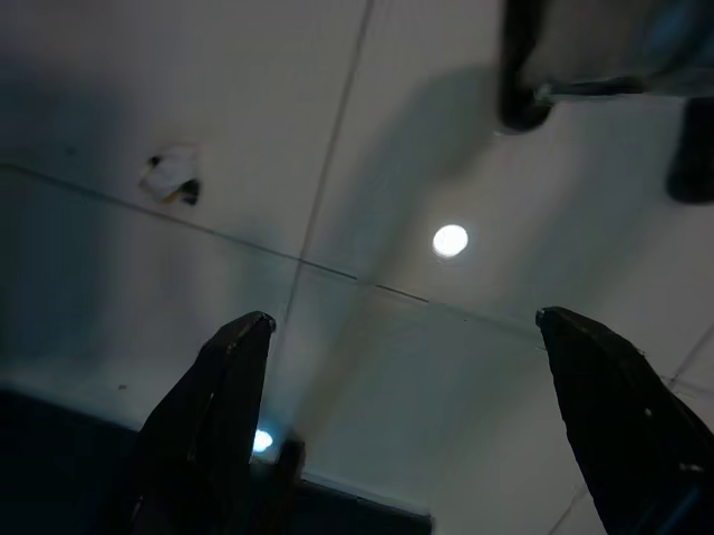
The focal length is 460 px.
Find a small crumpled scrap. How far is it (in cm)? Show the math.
Location: (170, 176)
Edges: (168, 203), (172, 146)
Apparent size = √((172 - 168)² + (203 - 146)²) = 57 px
Physical size ≈ 8.3 cm
Depth = focal length · physical size / apparent size = 460 · 8.3 / 57 = 67.0 cm
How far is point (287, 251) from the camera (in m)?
0.64
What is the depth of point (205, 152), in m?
0.60
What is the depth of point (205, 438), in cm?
7.1
